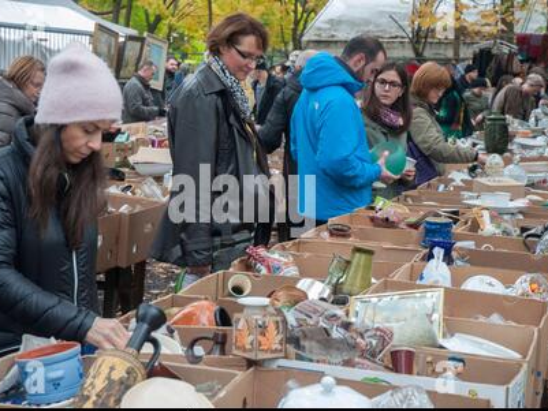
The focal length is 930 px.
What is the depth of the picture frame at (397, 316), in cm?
304.7
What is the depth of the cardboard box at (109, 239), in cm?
562.9
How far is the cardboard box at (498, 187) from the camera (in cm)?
593.4
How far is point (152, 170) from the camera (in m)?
7.381
